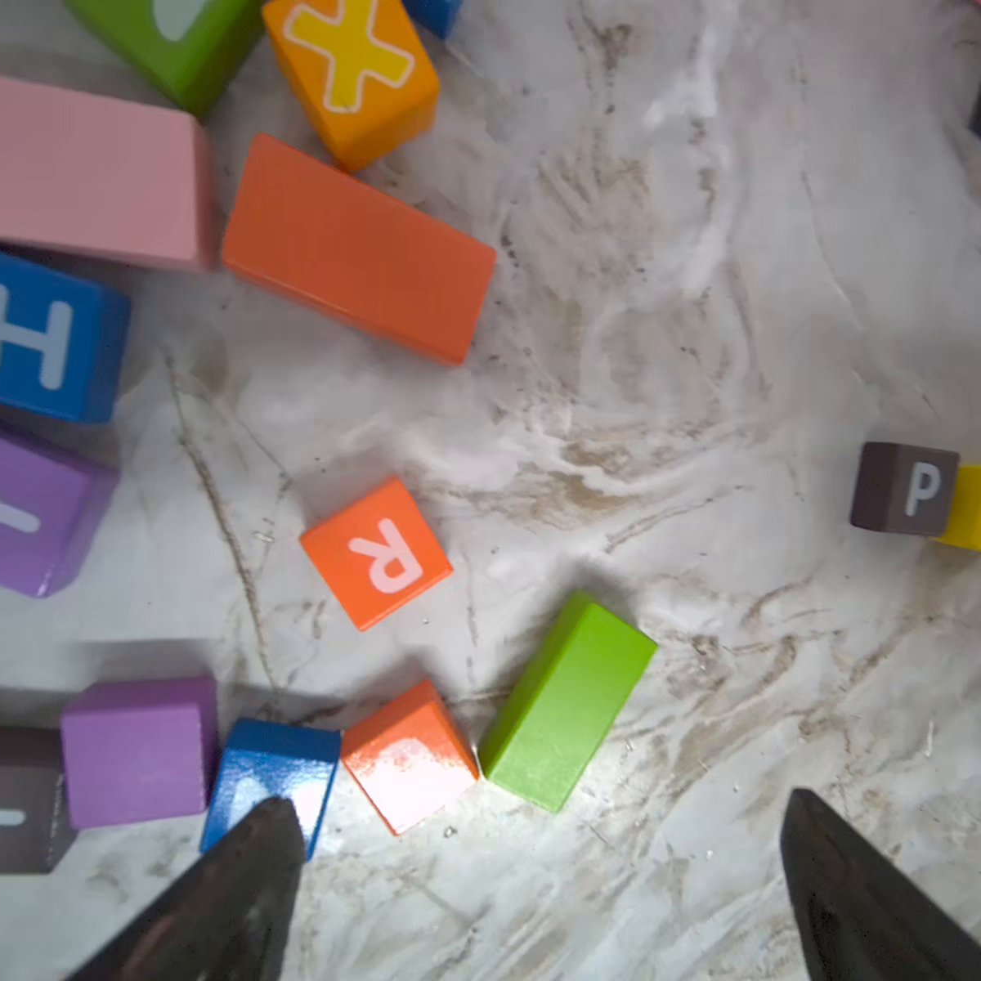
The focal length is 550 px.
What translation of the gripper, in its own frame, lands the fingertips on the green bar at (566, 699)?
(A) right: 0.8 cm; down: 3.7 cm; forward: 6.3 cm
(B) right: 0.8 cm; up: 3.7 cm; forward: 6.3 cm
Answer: A
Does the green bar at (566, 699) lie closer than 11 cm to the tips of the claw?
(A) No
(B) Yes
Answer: B
